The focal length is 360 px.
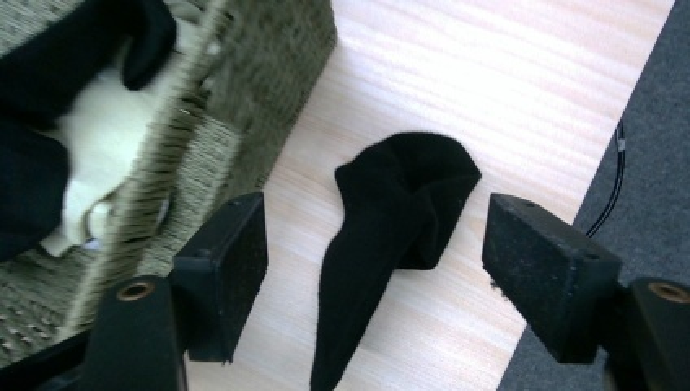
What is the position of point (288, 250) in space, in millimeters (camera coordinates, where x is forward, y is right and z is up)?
(231, -36, -36)

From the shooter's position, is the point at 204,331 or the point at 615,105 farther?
the point at 615,105

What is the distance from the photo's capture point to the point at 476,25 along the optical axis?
0.22 meters

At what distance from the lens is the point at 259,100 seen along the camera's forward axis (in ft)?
0.55

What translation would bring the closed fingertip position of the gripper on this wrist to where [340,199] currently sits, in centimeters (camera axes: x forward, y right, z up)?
(11.6, -1.1, 0.4)

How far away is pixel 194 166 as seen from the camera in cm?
23.2

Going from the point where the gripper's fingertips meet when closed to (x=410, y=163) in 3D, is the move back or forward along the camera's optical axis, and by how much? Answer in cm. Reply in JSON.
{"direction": "forward", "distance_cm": 10.3}

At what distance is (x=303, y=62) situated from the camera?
194 mm

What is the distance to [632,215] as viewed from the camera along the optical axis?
0.83 m

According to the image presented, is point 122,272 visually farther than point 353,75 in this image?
No

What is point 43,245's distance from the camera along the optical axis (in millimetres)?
227

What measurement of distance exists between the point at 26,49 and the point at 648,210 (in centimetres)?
109.6

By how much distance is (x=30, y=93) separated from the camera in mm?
185

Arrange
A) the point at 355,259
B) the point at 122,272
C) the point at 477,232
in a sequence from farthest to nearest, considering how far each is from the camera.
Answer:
1. the point at 477,232
2. the point at 355,259
3. the point at 122,272

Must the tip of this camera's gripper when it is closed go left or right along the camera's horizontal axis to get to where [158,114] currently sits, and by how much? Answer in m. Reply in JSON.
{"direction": "left", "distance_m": 0.068}

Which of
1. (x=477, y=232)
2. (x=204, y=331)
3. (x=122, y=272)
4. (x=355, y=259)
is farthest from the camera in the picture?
(x=477, y=232)

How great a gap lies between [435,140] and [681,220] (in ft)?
3.12

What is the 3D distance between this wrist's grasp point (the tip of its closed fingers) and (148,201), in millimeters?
76

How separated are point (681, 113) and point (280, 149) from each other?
1.02 m

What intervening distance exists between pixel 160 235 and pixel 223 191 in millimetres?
91

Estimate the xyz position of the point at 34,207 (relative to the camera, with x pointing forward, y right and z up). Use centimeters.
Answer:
(21.3, -18.7, -0.8)

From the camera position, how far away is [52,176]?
0.702 feet

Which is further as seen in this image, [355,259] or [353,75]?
[353,75]

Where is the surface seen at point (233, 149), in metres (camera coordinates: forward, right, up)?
(0.164, -0.051, 0.021)

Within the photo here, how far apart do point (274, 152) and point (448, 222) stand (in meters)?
0.11

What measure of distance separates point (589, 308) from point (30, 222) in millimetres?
276

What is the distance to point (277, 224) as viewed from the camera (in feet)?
0.76
